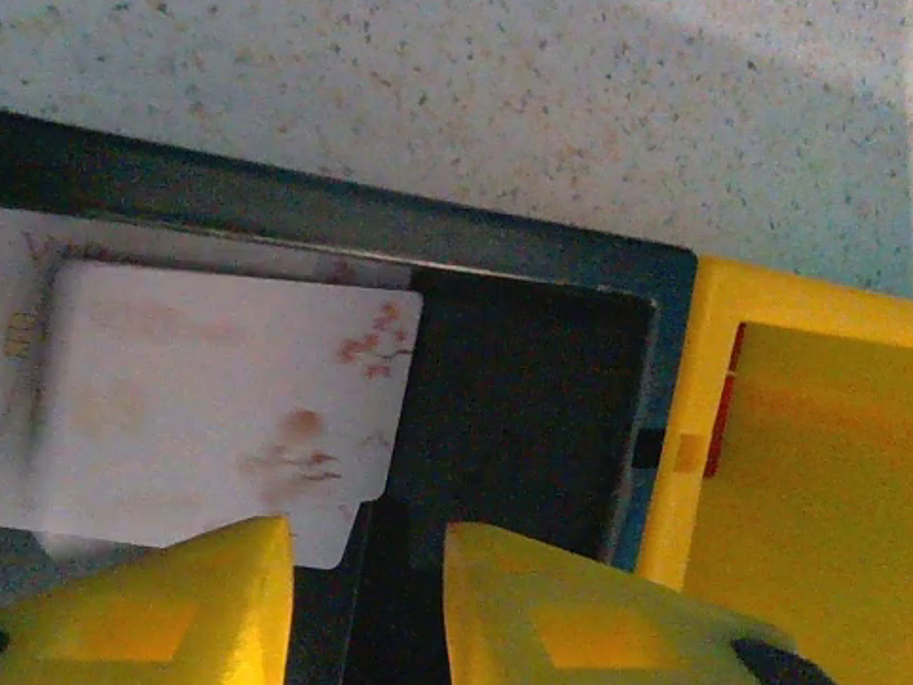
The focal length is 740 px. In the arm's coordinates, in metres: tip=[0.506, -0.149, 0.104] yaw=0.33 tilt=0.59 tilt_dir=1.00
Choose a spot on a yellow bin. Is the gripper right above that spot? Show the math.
Yellow bin: at (805, 509)
Going straight down, the gripper lands at: (201, 407)
Gap right in the picture ≈ 0.165 m
Gap up in the picture ≈ -0.043 m
Picture right, in the arm's axes = (cos(yaw), sin(yaw)) = (cos(0.33), sin(0.33)) = (0.946, 0.324)
Picture up, in the arm's axes = (-sin(yaw), cos(yaw)) = (-0.324, 0.946)
Move = gap right · picture right + gap up · picture up = 0.165 · (0.946, 0.324) + (-0.043) · (-0.324, 0.946) = (0.170, 0.013) m
Goal = tip + move = (0.506, -0.149) + (0.170, 0.013) = (0.676, -0.136) m
Length of the move = √(0.170² + 0.013²) = 0.170 m
Lined up (within 0.02 m)? 0.170 ≥ 0.02, so no
